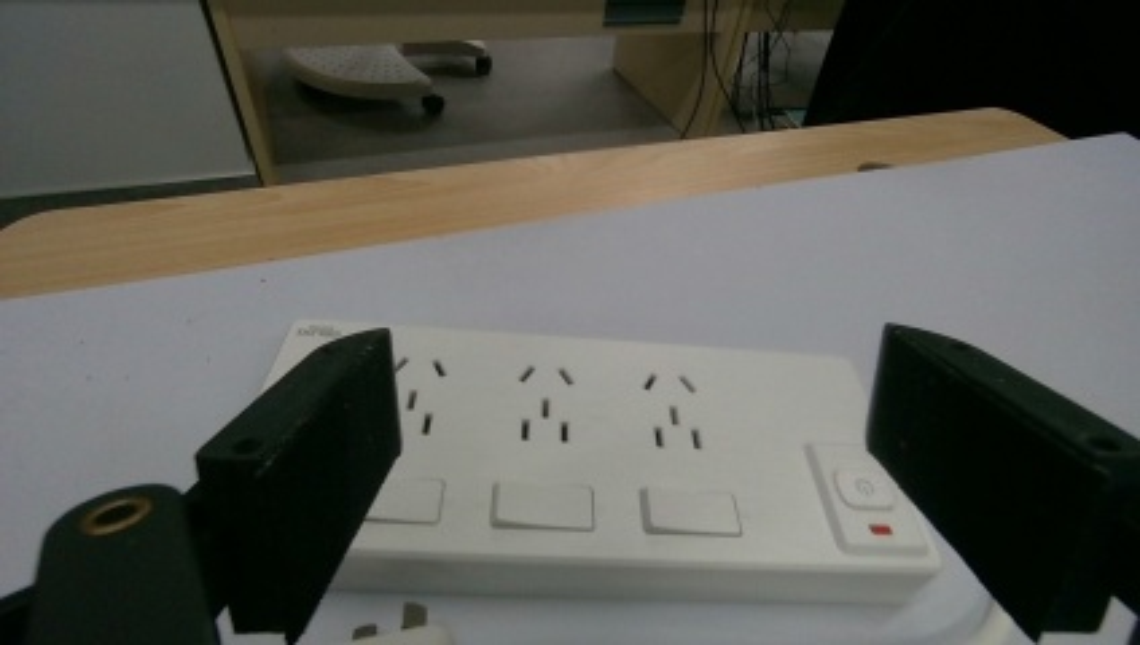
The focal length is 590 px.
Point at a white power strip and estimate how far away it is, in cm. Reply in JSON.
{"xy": [619, 468], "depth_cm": 18.2}
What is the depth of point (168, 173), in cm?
121.9
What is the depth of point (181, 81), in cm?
111.6
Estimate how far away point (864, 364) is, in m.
0.26
